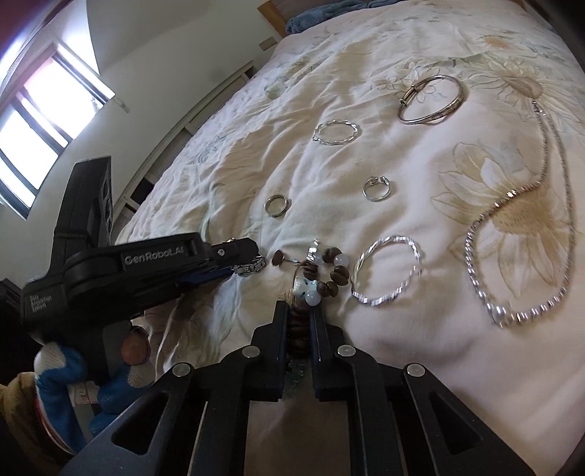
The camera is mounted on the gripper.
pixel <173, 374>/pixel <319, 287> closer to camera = pixel <173, 374>
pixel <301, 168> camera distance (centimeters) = 18.2
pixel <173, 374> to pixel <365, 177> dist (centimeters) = 14.8
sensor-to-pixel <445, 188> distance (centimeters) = 9.9
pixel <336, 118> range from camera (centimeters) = 19.1
